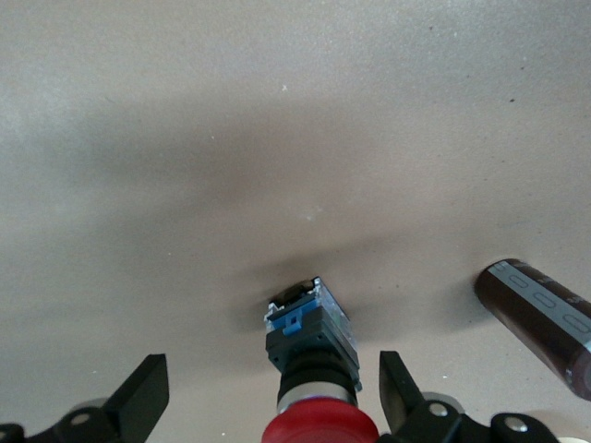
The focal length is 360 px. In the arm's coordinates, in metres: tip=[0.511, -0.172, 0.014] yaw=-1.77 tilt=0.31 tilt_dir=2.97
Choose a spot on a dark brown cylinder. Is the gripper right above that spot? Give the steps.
Dark brown cylinder: pixel (541, 312)
Spot straight below the gripper: (277, 328)
Offset right in the image ≈ 0.106 m
Offset up in the image ≈ 0.035 m
Image right, in the arm's axes = (cos(yaw), sin(yaw)) = (cos(-1.77), sin(-1.77)) = (-0.198, -0.980)
Image up, in the arm's axes = (-sin(yaw), cos(yaw)) = (0.980, -0.198)
Move = offset right × image right + offset up × image up = 0.106 × (-0.198, -0.980) + 0.035 × (0.980, -0.198) = (0.013, -0.111) m
Target = tip + move = (0.511, -0.172) + (0.013, -0.111) = (0.524, -0.283) m
Distance to move = √(0.013² + (-0.111)²) = 0.112 m
Lined up (within 0.02 m)? 0.112 ≥ 0.02, so no
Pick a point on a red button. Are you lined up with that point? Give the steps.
Red button: pixel (314, 355)
Spot straight below the gripper: (277, 328)
Offset right in the image ≈ 0.017 m
Offset up in the image ≈ 0.022 m (as if seen from straight overhead; perspective puts the point's pixel below the landing spot)
Image right, in the arm's axes = (cos(yaw), sin(yaw)) = (cos(-1.77), sin(-1.77)) = (-0.198, -0.980)
Image up, in the arm's axes = (-sin(yaw), cos(yaw)) = (0.980, -0.198)
Move = offset right × image right + offset up × image up = 0.017 × (-0.198, -0.980) + 0.022 × (0.980, -0.198) = (0.018, -0.021) m
Target = tip + move = (0.511, -0.172) + (0.018, -0.021) = (0.529, -0.193) m
Distance to move = √(0.018² + (-0.021)²) = 0.028 m
Lined up (within 0.02 m)? 0.028 ≥ 0.02, so no
